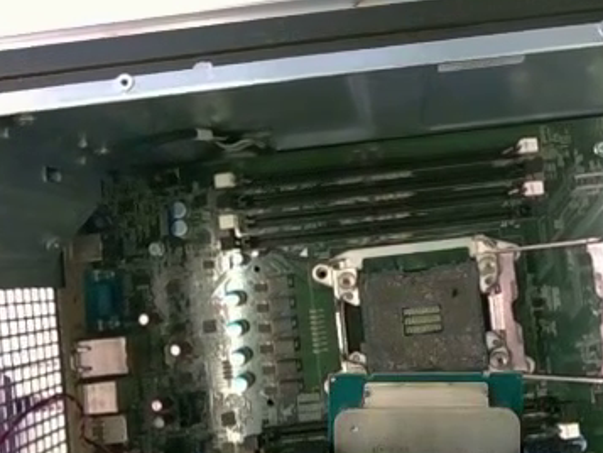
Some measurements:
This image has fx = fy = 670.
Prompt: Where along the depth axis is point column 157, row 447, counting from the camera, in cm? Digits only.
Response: 33.8

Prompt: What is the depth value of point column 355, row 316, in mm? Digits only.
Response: 330

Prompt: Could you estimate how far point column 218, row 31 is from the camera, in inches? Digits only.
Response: 7.7

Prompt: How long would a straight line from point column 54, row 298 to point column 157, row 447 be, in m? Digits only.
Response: 0.088

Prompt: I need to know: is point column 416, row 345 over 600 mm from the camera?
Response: no

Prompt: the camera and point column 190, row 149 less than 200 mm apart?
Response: no

